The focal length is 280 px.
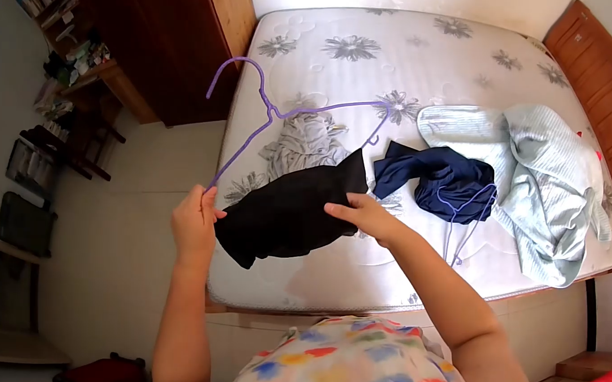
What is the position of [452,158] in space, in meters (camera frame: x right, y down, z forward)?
(0.593, -0.137, 1.004)

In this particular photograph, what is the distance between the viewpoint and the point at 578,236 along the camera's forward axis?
0.70 m

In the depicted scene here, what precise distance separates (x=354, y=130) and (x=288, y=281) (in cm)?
68.9

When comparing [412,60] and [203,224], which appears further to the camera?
[412,60]

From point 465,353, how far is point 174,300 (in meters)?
0.42

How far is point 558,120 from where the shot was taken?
2.715ft

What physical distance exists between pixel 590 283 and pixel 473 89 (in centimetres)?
159.1

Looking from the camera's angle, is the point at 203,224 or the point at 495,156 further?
the point at 495,156

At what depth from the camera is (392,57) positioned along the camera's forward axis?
131.5 centimetres

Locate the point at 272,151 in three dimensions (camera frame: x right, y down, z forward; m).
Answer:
(-0.141, -0.164, 1.130)

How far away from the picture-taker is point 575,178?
763 millimetres

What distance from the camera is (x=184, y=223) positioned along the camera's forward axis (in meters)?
0.35

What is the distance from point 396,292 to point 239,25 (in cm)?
157.4

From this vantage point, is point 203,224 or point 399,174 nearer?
point 203,224

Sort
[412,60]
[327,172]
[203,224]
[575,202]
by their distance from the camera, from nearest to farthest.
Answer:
[203,224] → [327,172] → [575,202] → [412,60]

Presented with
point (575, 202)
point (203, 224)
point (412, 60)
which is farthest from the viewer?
point (412, 60)

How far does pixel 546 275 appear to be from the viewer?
2.486 ft

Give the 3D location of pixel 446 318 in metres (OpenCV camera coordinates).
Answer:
(0.206, 0.193, 0.340)

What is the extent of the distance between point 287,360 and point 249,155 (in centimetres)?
93.8

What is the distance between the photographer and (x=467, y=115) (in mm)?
1135

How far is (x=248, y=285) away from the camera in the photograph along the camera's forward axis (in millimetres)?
940

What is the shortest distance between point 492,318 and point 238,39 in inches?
65.94

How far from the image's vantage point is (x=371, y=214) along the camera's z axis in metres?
0.42
